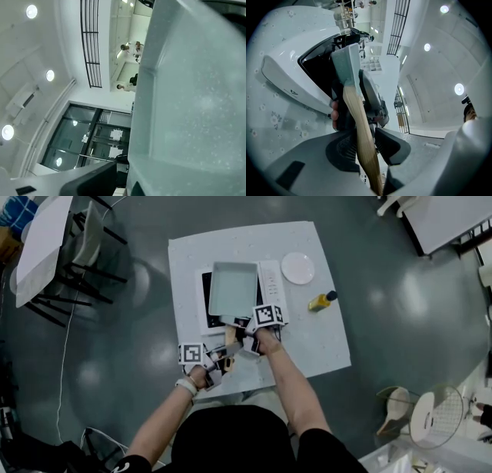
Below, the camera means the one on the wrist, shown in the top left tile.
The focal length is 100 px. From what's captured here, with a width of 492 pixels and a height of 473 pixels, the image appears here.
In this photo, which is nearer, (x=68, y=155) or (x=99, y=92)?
(x=68, y=155)

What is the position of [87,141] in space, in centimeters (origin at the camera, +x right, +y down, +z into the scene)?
(-175.0, 202.7, 439.2)

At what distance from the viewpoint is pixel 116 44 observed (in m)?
5.338

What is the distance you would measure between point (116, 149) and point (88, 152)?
4.276 feet

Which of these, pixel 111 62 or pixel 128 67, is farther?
pixel 128 67

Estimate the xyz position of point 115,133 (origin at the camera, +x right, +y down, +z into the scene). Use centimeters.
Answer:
(-43.2, 176.6, 480.0)

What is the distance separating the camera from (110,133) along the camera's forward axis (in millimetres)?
4775

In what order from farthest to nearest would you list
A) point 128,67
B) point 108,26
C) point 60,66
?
point 128,67 > point 60,66 > point 108,26

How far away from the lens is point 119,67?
7.363m

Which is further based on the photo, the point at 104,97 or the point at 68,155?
the point at 104,97

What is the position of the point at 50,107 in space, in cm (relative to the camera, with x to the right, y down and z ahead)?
(-398.7, 36.3, 496.1)

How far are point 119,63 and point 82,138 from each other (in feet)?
17.374

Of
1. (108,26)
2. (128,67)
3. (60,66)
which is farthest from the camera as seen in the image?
(128,67)

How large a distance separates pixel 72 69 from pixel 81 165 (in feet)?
17.378

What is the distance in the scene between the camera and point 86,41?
4.602 metres

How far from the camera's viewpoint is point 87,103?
5671mm

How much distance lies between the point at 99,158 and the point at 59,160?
202.1cm

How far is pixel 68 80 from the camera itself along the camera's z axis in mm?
6322

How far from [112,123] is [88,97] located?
2190 millimetres

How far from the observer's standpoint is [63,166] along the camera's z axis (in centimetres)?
359.9

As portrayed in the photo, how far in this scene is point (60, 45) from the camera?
4.783m

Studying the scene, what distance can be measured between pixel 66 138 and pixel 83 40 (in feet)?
15.968

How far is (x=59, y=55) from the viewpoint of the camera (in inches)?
196.42
